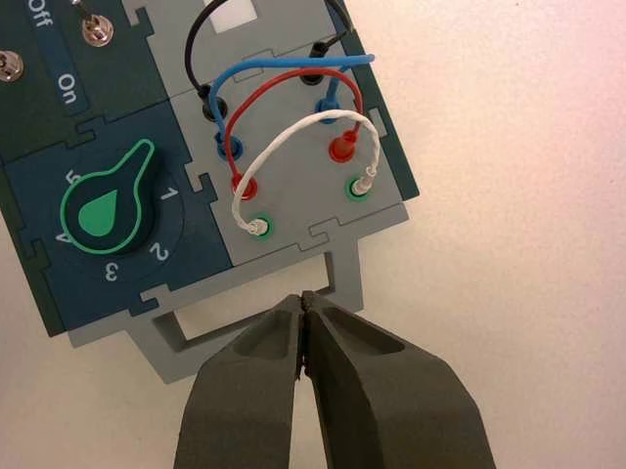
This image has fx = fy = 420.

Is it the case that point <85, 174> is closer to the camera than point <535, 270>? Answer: Yes
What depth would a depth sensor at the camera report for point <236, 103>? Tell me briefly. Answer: The camera is separated from point <236, 103> by 22.5 centimetres.
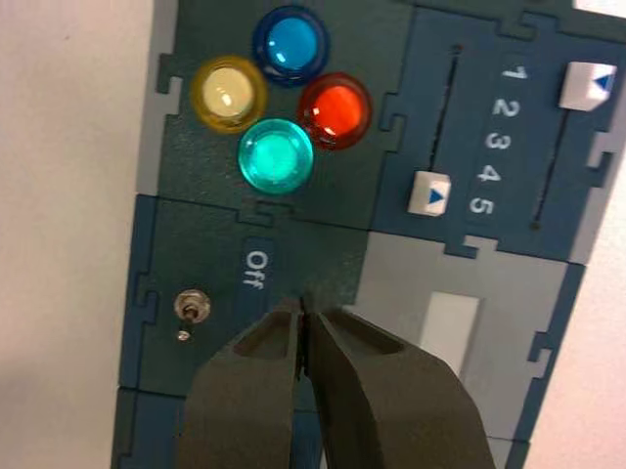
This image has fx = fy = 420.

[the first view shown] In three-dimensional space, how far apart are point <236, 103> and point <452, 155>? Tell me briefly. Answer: Point <236, 103> and point <452, 155> are 17.6 centimetres apart.
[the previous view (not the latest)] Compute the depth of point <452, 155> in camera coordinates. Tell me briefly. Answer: In camera coordinates, point <452, 155> has a depth of 32.3 centimetres.
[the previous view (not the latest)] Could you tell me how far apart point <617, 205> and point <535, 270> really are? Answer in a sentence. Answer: The direct distance between point <617, 205> and point <535, 270> works out to 7.9 centimetres.
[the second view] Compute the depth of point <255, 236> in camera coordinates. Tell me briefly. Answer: The camera is separated from point <255, 236> by 19.4 centimetres.
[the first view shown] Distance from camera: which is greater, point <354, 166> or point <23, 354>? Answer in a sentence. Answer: Comparing point <354, 166> with point <23, 354>, the object at greater depth is point <23, 354>.
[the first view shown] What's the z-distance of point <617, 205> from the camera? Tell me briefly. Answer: The depth at point <617, 205> is 33.0 centimetres.
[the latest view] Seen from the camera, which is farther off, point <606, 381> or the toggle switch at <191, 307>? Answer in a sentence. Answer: Depth comparison of point <606, 381> and the toggle switch at <191, 307>: the farther is point <606, 381>.
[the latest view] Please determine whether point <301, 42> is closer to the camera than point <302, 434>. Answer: Yes
